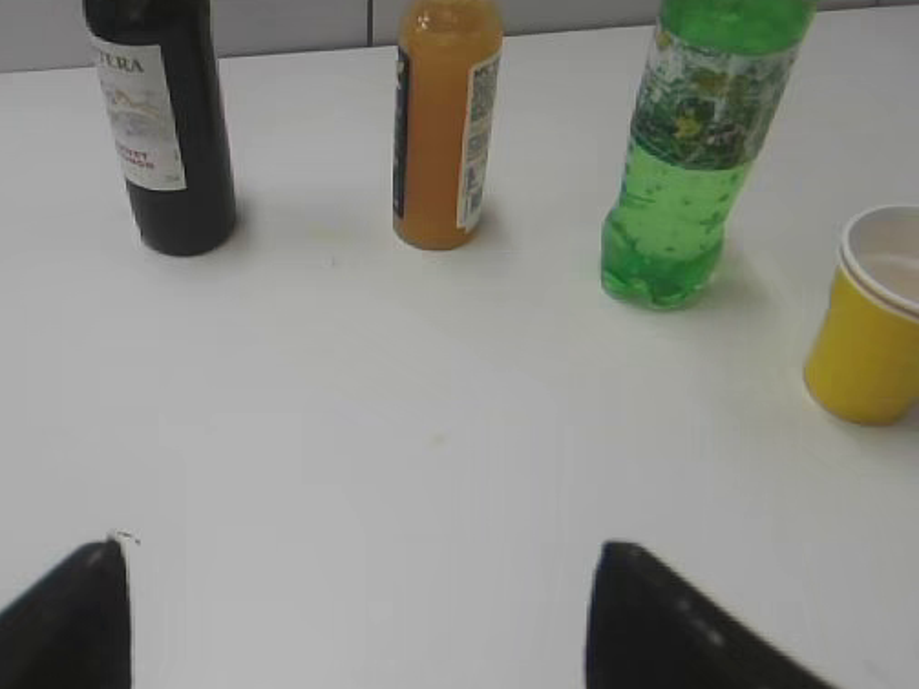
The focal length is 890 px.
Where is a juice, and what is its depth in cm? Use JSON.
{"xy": [444, 112], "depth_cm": 44.5}
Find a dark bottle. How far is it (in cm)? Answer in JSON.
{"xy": [161, 108], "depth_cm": 44.2}
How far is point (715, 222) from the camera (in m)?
0.421
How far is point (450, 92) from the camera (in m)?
0.436
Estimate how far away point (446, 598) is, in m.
0.364
